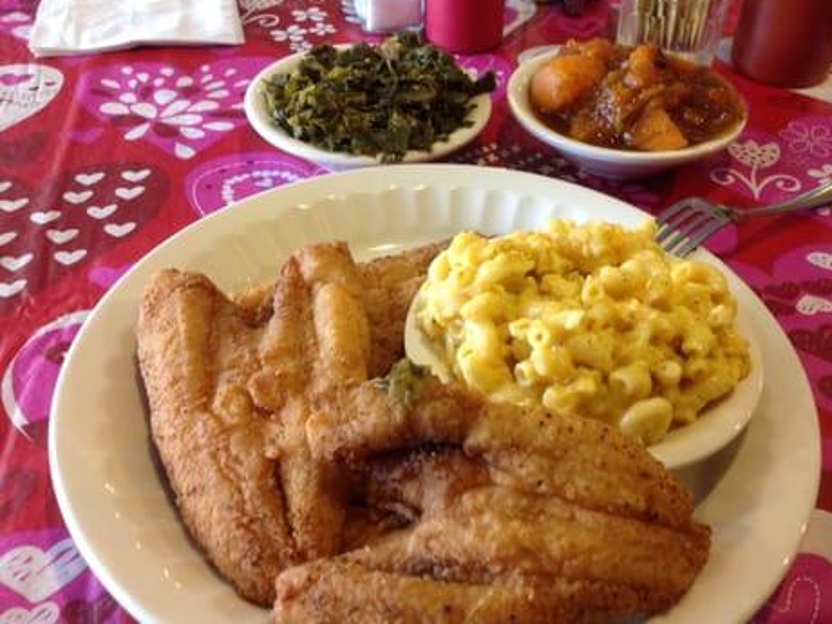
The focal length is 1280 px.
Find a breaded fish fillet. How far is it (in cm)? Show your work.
Position in the image: (264, 400)
Endpoints: (217, 567), (308, 248)
Apparent span = √((308 - 217)² + (567 - 248)²) = 332 px
Real span ≈ 12.9 cm
Distance = focal length × real span / apparent span = 1280 × 12.9 / 332 = 49.7 cm
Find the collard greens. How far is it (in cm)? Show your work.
Position in the image: (375, 98)
Endpoints: (268, 104), (492, 89)
Apparent span = √((492 - 268)² + (104 - 89)²) = 225 px
Real span ≈ 11.7 cm
Distance = focal length × real span / apparent span = 1280 × 11.7 / 225 = 66.6 cm
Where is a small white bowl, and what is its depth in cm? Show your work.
Position in the image: (342, 158)
Endpoints: (246, 114), (472, 140)
Apparent span = √((472 - 246)² + (140 - 114)²) = 227 px
Real span ≈ 11.6 cm
Distance = focal length × real span / apparent span = 1280 × 11.6 / 227 = 65.4 cm
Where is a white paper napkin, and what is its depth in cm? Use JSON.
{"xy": [138, 8], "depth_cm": 78.9}
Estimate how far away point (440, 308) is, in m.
0.53
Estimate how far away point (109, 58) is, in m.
0.75
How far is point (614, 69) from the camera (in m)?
0.68
